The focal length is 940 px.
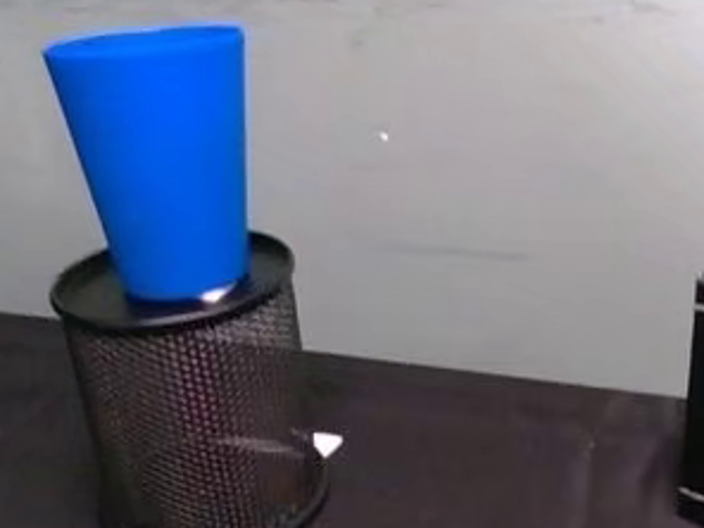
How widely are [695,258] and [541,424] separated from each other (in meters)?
0.307

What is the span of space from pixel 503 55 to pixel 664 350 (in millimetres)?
248

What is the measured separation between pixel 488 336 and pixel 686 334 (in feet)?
0.510

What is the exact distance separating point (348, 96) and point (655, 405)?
0.394 metres

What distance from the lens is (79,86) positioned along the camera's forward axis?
0.286 meters

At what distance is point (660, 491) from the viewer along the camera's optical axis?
347 mm

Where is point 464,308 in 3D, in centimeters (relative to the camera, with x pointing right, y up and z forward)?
(9.2, -3.6, 75.1)

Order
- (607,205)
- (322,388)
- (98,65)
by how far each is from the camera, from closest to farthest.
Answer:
1. (98,65)
2. (322,388)
3. (607,205)

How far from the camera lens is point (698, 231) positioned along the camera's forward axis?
64.3 cm

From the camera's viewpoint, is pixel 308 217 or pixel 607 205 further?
pixel 308 217

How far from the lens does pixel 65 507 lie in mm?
377

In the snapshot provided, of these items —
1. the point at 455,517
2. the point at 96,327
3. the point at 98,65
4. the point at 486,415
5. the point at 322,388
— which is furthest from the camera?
the point at 322,388

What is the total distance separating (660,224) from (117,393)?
45.6 cm

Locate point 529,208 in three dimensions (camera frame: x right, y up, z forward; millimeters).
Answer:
(132, 41, 691)

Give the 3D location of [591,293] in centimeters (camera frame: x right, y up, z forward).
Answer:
(18.0, -2.3, 69.6)

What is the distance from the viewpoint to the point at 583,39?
2.059 feet

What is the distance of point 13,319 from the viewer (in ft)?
1.832

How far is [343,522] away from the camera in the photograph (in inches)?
13.75

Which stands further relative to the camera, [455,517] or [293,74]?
[293,74]

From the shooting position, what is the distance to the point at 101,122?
0.289 m

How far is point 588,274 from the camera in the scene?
2.271ft

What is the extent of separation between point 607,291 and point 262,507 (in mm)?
426

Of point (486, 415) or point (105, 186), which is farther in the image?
point (486, 415)
